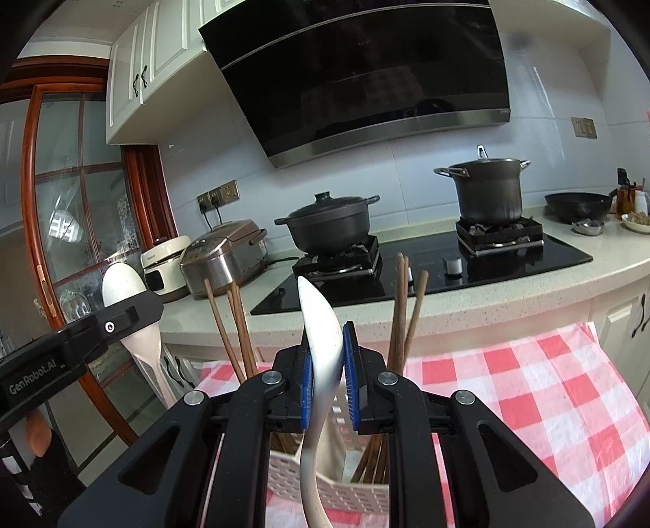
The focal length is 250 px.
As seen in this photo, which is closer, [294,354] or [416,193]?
[294,354]

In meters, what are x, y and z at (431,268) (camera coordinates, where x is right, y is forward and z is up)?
(0.236, 0.531, 0.000)

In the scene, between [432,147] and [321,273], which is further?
[432,147]

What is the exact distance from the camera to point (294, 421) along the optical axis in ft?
0.22

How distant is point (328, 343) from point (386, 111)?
81.7cm

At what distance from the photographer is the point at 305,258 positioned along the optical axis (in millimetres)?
692

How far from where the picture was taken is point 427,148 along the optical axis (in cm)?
80.0

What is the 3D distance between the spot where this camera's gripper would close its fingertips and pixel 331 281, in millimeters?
503

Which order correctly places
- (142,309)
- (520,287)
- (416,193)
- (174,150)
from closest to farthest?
(142,309)
(520,287)
(416,193)
(174,150)

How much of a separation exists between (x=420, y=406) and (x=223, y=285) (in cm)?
80.4

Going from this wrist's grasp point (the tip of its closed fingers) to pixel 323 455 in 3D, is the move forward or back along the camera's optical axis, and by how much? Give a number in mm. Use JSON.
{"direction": "forward", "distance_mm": 52}

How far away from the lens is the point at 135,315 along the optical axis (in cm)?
10.5

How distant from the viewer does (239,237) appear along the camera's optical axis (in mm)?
821

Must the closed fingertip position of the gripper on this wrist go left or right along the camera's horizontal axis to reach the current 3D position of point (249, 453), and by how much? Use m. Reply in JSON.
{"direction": "left", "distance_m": 0.020}

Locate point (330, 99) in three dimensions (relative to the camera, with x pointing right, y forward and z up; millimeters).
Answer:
(11, 671, 542)

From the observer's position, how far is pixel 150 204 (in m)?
1.14

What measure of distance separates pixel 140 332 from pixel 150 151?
148.7 cm

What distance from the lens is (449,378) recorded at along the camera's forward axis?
339mm

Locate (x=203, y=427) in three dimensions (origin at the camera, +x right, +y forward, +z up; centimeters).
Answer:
(-3.5, 5.5, -4.6)

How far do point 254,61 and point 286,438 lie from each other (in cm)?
92.7

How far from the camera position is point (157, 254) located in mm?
845

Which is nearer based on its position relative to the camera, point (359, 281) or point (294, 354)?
point (294, 354)

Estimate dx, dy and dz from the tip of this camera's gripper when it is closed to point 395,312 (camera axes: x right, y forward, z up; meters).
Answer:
(0.049, 0.049, 0.004)

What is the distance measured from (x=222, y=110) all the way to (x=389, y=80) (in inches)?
30.72

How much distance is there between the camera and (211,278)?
0.76 meters

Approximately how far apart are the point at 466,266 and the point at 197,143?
4.129ft

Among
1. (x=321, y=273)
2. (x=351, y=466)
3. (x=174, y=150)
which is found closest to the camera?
(x=351, y=466)
